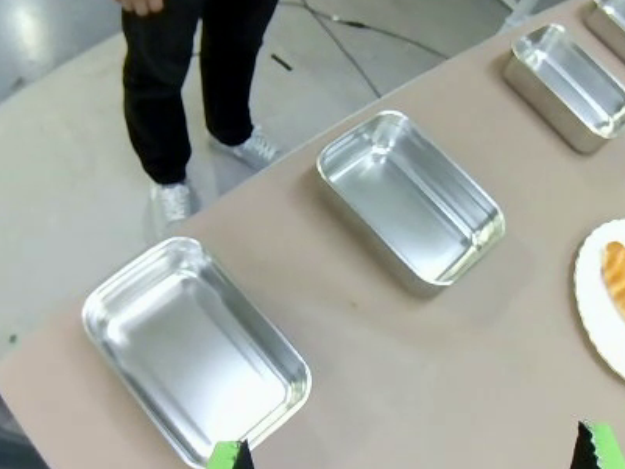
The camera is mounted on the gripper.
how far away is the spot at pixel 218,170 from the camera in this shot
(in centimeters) 162.8 cm
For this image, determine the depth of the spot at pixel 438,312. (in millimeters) 564 mm
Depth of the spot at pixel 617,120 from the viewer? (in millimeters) 711 mm
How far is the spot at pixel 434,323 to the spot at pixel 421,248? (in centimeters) 8.0 cm
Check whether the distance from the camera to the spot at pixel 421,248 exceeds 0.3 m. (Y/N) Y
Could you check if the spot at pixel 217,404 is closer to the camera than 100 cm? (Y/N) Y
